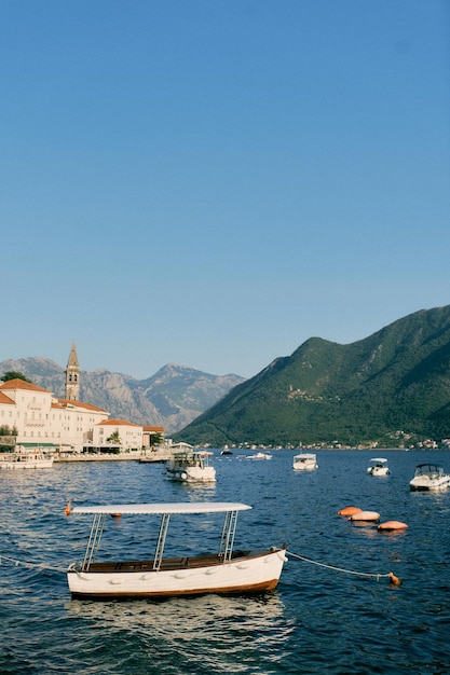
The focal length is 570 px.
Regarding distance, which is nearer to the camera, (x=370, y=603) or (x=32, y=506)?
(x=370, y=603)

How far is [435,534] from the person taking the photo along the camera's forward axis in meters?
50.0

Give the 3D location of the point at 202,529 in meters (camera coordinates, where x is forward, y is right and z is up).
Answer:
(50.28, -2.01, -17.08)

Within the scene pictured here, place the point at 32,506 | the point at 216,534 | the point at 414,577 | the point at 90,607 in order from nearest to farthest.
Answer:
1. the point at 90,607
2. the point at 414,577
3. the point at 216,534
4. the point at 32,506

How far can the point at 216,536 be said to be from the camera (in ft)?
153

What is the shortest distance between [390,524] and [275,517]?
42.7 feet

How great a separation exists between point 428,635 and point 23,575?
23190 millimetres

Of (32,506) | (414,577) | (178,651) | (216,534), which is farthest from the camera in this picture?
(32,506)

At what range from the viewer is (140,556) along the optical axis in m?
38.5

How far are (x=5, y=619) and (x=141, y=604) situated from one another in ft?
20.5

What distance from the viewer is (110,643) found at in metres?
23.2

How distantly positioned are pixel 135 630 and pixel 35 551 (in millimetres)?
18632

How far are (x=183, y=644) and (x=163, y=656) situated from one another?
1.34 metres

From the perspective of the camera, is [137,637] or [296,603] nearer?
[137,637]

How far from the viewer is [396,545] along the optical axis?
44.7m

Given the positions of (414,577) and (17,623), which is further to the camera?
(414,577)

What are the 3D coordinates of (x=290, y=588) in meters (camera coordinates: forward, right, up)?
(31.78, 3.69, -14.06)

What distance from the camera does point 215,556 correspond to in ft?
102

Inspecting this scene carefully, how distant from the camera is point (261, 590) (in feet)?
99.5

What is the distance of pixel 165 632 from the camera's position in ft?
79.8

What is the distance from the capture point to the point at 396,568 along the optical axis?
36.7 meters

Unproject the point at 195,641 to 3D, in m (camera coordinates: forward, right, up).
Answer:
(23.39, -1.20, -12.53)

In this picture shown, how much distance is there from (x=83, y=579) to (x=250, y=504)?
45.7 m
